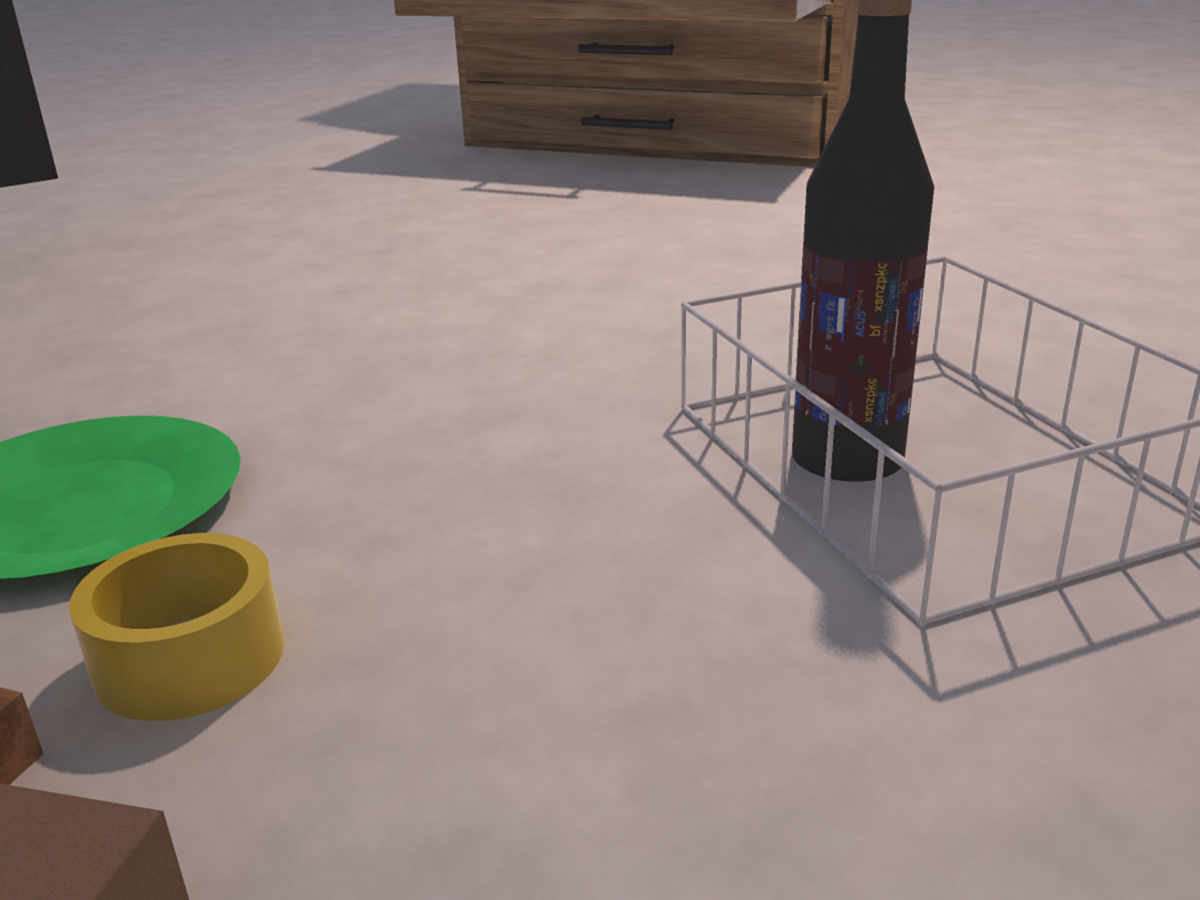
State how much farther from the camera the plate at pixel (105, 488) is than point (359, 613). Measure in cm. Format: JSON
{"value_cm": 12.8}
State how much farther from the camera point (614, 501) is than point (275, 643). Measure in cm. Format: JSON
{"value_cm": 14.0}
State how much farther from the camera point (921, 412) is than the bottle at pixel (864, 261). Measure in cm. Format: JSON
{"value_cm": 15.6}
